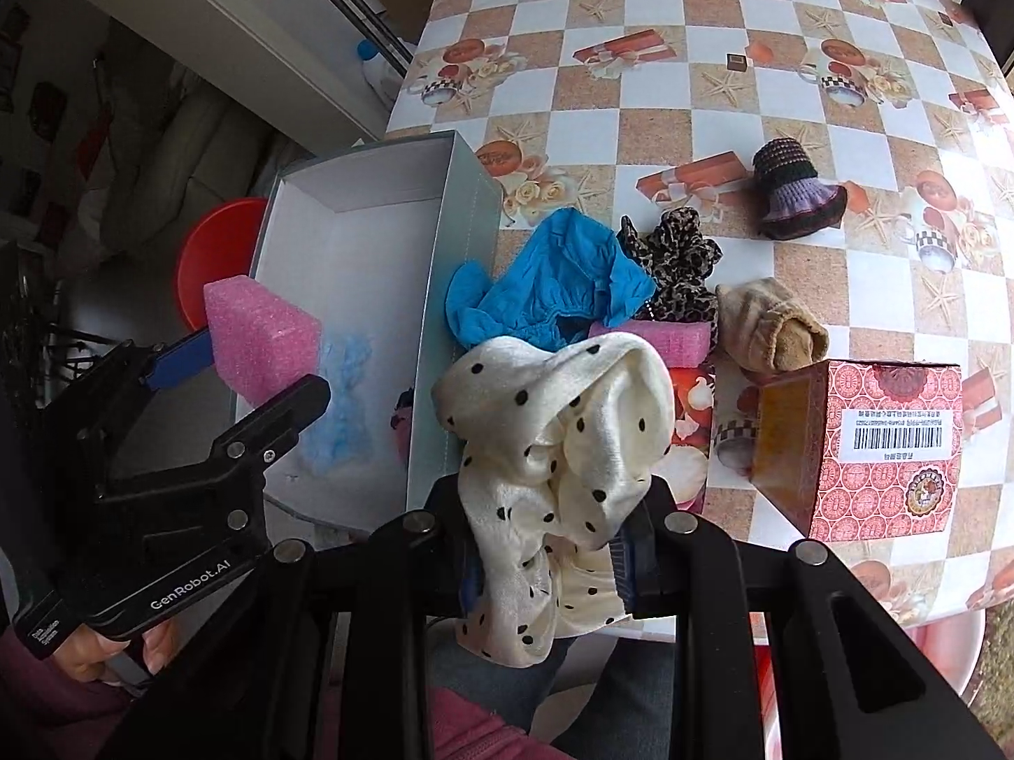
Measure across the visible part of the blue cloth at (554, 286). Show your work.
Actual span ≈ 11.7 cm
Edge pixels: (458, 343), (621, 248)
Apparent span = √((621 - 458)² + (343 - 248)²) = 189 px
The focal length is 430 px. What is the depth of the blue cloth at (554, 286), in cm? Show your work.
Depth = focal length × actual span / apparent span = 430 × 11.7 / 189 = 26.6 cm
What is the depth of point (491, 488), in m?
0.089
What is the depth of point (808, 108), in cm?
31.0
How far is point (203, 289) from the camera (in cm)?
59.5
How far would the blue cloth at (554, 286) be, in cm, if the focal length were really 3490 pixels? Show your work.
Depth = focal length × actual span / apparent span = 3490 × 11.7 / 189 = 216.0 cm
